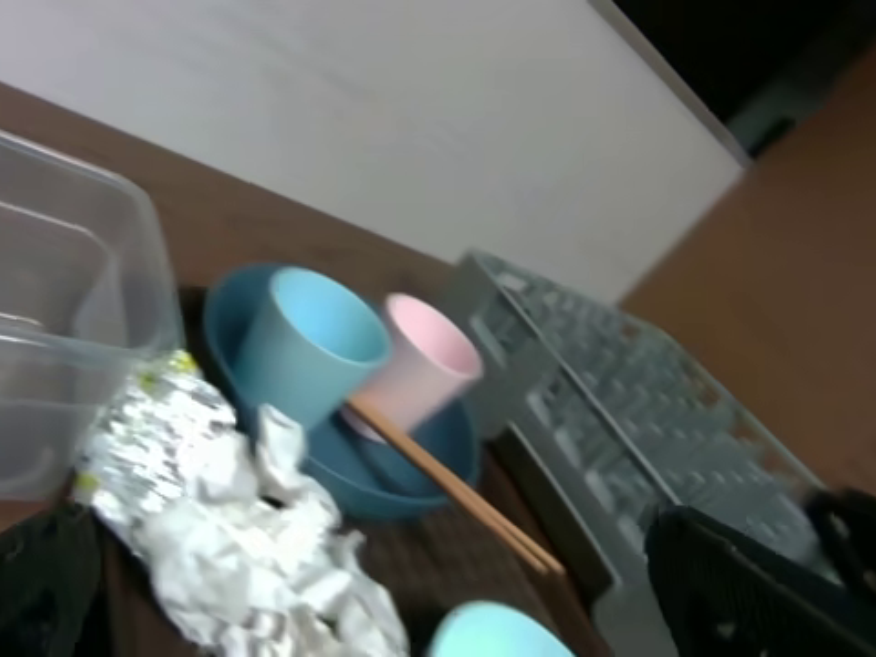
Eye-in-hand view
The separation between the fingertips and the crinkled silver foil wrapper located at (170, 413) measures 8.1 in.
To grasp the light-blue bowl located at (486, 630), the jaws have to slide right.
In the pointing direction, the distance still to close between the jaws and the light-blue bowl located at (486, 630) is 4.8 in.
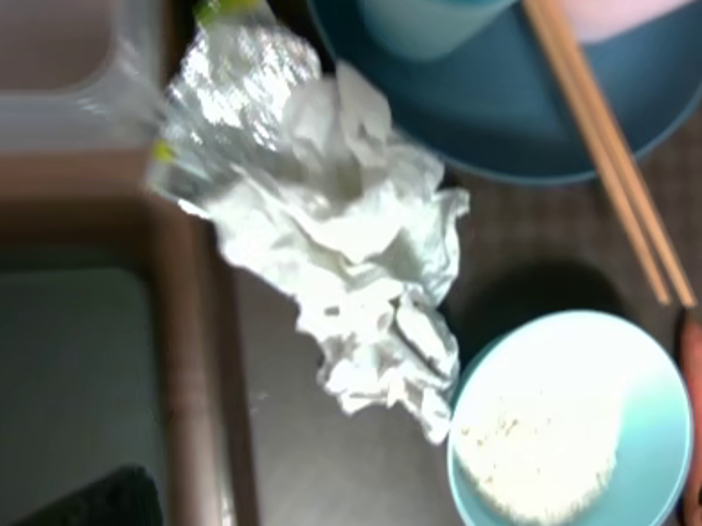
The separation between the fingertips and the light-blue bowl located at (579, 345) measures 7.9 in.
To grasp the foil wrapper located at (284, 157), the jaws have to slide left.
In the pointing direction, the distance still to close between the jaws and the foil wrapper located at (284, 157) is 6.9 in.
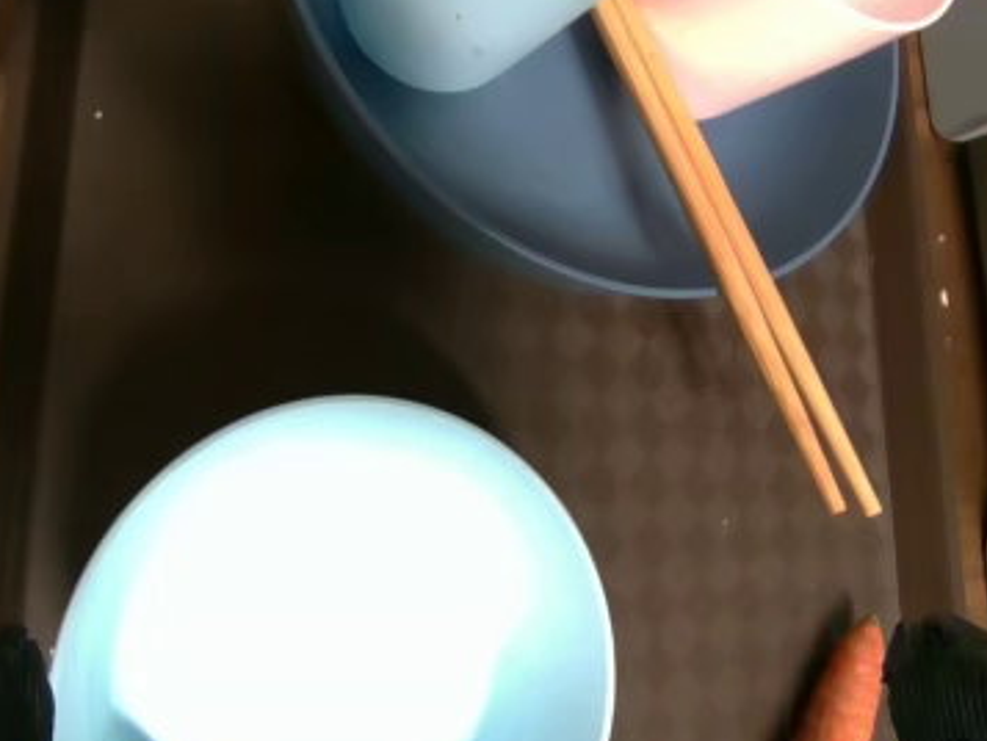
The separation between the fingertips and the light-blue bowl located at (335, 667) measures 5.5 in.
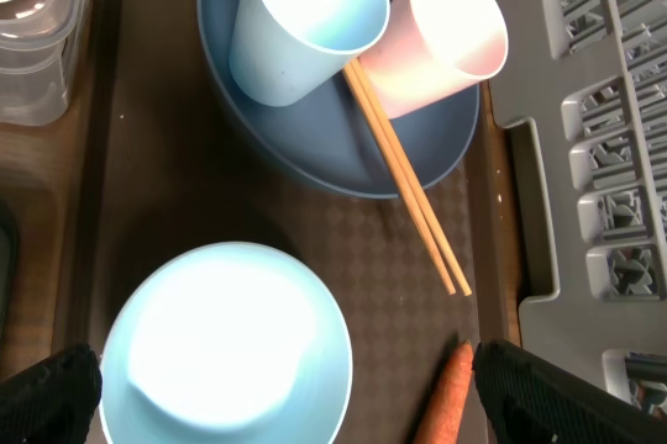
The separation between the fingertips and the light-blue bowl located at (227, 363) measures 5.5 in.
